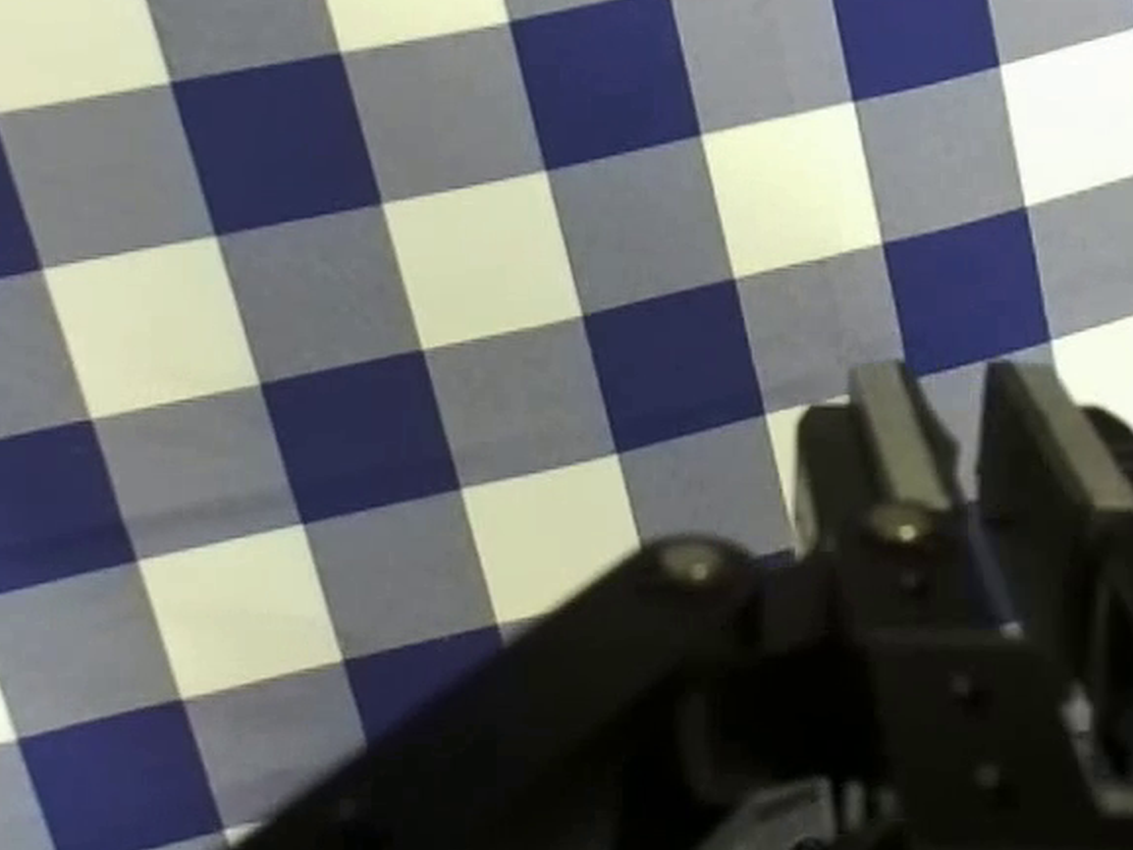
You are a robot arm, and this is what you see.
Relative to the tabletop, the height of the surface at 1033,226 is zero centimetres.
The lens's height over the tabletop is thirty-eight centimetres.
